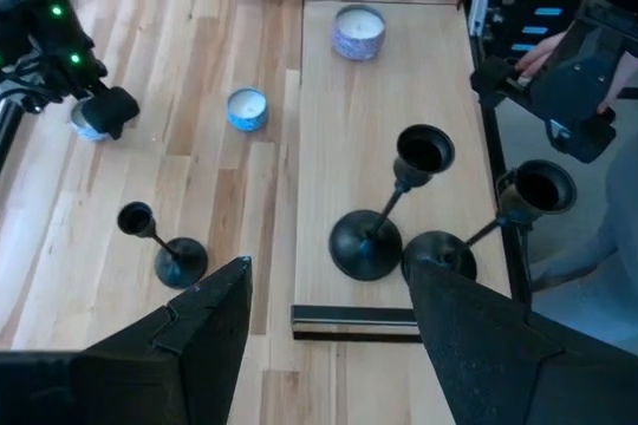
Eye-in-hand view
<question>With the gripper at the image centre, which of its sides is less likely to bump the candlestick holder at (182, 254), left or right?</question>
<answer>Right.</answer>
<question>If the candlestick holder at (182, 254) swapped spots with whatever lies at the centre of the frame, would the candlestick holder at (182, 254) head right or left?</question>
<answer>Right.</answer>
